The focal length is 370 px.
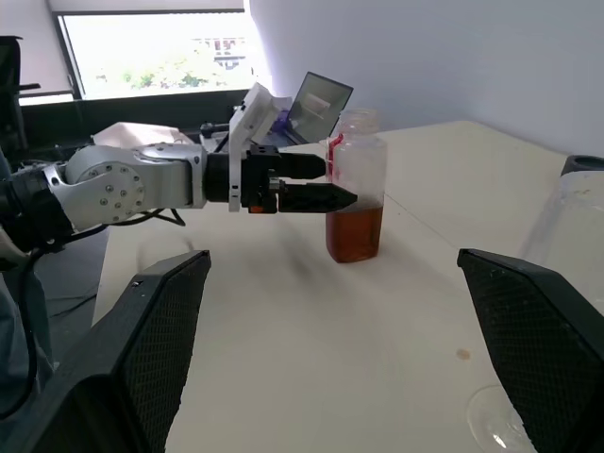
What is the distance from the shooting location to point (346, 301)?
351 mm

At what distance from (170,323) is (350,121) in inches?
12.04

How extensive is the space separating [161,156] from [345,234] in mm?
194

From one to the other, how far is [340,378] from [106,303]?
22.9 centimetres

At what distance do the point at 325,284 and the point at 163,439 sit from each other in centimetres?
30.9

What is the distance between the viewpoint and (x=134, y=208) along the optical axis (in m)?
0.31

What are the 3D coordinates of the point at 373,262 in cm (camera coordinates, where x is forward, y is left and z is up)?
(40.1, -8.1, -3.8)

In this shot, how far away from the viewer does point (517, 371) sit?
0.08m

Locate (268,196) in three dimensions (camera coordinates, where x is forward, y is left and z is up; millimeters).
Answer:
(334, 27, 28)

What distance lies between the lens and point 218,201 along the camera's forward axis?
0.34 meters

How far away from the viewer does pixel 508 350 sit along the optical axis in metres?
0.08

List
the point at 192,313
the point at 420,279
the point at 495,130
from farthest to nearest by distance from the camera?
the point at 495,130
the point at 420,279
the point at 192,313

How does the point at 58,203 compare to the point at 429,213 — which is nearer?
the point at 58,203

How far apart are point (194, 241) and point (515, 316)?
40.2 centimetres

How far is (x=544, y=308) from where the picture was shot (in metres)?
0.07

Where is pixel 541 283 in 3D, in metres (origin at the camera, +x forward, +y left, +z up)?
(0.072, -0.048, -0.011)

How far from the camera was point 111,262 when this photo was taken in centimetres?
40.7

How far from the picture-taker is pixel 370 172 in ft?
1.16

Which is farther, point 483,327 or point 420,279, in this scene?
point 420,279

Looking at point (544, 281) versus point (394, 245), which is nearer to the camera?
point (544, 281)

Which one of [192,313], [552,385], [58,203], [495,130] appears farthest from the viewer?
[495,130]

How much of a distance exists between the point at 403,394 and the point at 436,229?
238 millimetres

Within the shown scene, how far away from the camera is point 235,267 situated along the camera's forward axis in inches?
15.58
